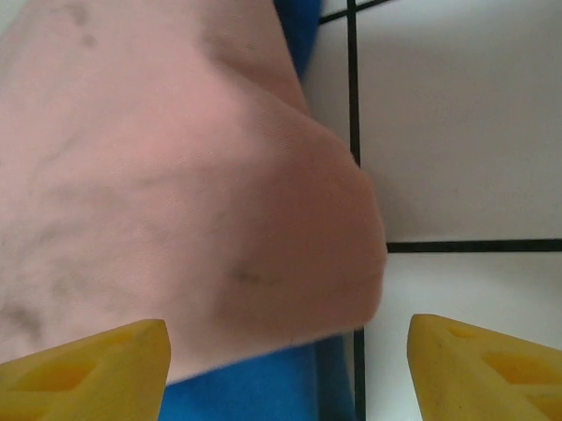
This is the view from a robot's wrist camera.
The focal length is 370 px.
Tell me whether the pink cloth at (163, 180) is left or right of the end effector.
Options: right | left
left
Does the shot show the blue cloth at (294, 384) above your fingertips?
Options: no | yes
no
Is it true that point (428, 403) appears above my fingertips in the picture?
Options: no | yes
no
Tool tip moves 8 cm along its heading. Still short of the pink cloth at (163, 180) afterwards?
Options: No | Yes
No
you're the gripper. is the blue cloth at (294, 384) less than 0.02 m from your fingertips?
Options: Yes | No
No
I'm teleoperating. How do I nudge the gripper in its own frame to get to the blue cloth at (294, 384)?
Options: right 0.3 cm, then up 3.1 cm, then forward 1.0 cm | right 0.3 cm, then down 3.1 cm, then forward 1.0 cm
right 0.3 cm, then down 3.1 cm, then forward 1.0 cm
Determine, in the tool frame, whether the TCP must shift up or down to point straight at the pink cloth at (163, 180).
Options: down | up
up
